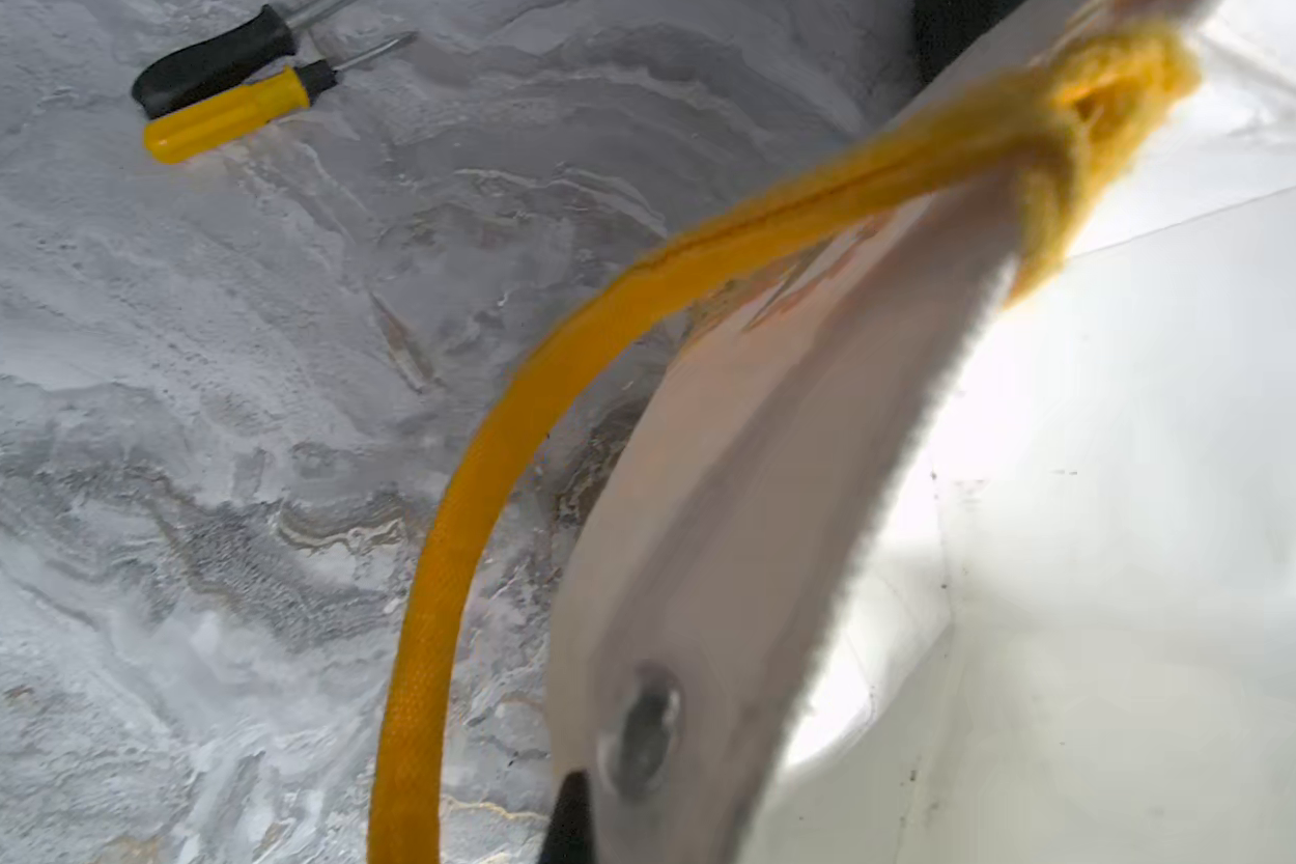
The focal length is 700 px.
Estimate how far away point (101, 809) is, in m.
0.265
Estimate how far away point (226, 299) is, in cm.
31.8
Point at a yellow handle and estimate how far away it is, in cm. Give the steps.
Pixel: (208, 124)
Endpoints: (146, 149), (303, 86)
Size in pixels = sqrt((303 - 146)**2 + (149 - 86)**2) = 169 px
True size ~ 7.4 cm
Depth = focal length * true size / size in pixels = 700 * 7.4 / 169 = 30.7 cm
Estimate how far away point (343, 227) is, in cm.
33.7
